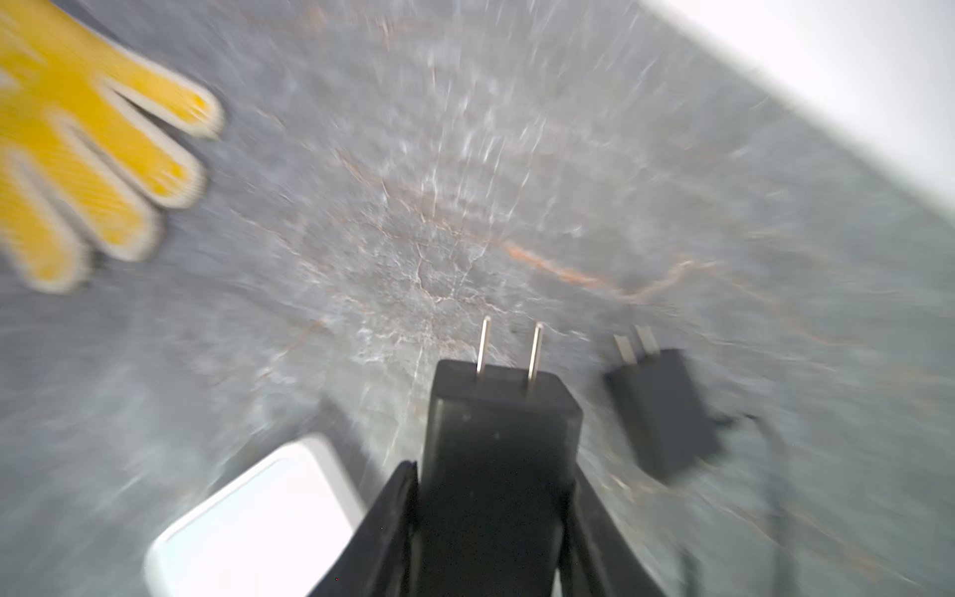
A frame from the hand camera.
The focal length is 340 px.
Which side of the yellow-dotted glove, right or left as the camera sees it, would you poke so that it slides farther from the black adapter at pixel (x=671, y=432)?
Right.
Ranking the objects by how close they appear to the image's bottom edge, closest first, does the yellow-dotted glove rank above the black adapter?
No.
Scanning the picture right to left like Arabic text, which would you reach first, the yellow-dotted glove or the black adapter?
The black adapter.
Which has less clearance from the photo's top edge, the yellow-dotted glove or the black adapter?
The yellow-dotted glove.
